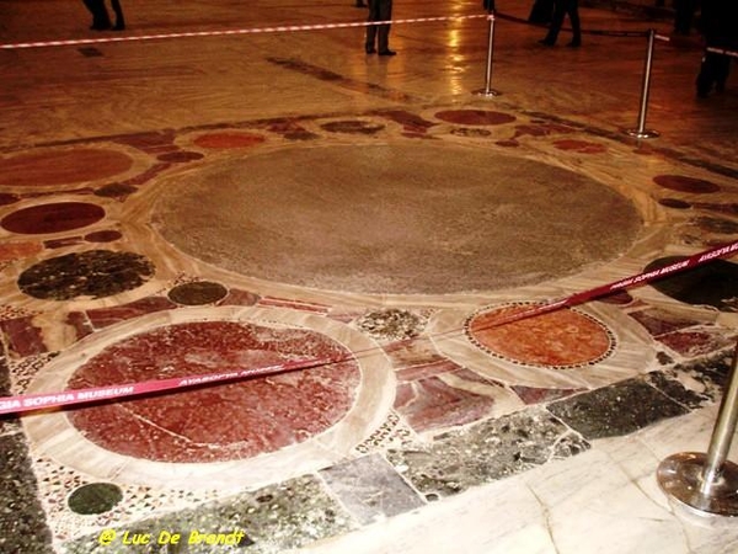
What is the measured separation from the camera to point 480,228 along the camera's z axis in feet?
16.2

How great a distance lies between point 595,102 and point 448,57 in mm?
3051

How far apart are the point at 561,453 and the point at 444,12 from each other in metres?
14.0

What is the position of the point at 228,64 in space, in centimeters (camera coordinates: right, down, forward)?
(-184, -277, 1011)

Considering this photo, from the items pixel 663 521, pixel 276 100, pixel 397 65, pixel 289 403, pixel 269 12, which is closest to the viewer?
pixel 663 521

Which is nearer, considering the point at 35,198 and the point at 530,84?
the point at 35,198

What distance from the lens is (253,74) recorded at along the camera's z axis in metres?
9.52

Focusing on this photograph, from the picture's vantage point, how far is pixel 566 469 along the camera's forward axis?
272 cm

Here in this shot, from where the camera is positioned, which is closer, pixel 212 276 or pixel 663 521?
pixel 663 521

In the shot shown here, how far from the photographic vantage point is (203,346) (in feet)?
11.3

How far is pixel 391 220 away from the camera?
503cm

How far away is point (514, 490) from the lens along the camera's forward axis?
2615 millimetres

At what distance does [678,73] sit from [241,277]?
809 centimetres

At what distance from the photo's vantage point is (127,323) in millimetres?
3658

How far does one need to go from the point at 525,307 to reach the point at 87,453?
2189 mm

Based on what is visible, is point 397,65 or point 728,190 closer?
point 728,190

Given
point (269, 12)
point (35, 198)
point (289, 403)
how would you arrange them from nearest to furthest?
point (289, 403)
point (35, 198)
point (269, 12)

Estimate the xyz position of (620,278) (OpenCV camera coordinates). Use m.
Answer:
(1.37, 0.01, 4.22)

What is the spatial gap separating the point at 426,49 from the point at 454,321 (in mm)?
8391

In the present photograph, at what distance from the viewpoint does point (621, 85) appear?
9258 mm

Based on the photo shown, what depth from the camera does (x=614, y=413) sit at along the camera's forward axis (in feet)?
10.0

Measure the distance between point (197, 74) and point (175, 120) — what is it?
235 centimetres

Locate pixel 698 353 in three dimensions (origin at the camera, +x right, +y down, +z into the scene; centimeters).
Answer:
(150, 35, 353)
